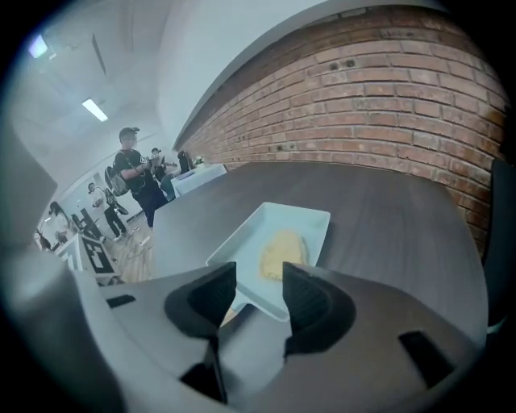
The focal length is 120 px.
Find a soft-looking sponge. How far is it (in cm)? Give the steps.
Position in the image: (282, 252)
Edge pixels: (259, 268), (303, 240)
Apparent size = √((303 − 259)² + (268 − 240)²) = 52 px
Real size ≈ 8.9 cm
Distance from the camera = focal length × real size / apparent size = 120 × 8.9 / 52 = 20.5 cm
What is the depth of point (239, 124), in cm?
86.0
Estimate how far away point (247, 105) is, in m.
0.700
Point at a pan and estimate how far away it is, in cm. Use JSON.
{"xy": [303, 226], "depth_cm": 24.9}
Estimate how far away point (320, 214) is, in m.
0.227
